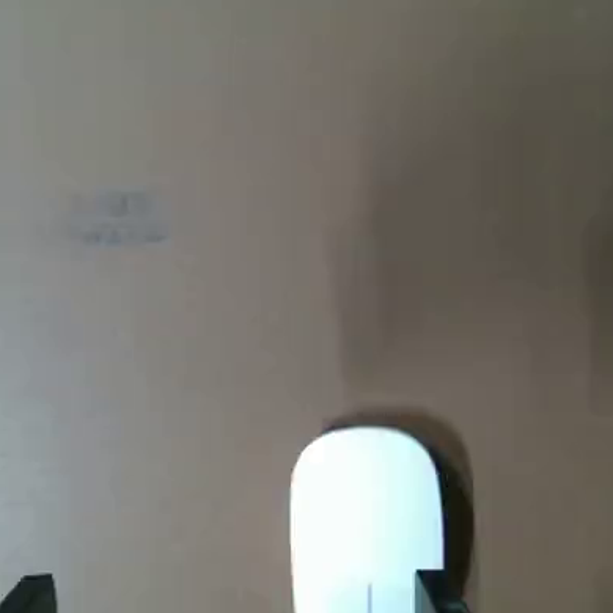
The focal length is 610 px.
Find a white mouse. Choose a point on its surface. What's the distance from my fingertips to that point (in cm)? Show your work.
Where the fingertips would meet: pixel (240, 577), depth ≈ 15.6 cm
White mouse: pixel (363, 494), depth ≈ 23.2 cm
Forward = object depth − fingertip depth = 23.2 − 15.6 = 7.6 cm
Right of the fingertips ≈ 4.3 cm
Down from the fingertips ≈ -0.5 cm
Straight-line distance = √(forward² + right² + down²) = √(7.6² + 4.3² + (-0.5)²) = 8.7 cm
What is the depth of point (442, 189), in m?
0.23
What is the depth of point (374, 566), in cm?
23.4
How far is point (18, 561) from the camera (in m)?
0.26
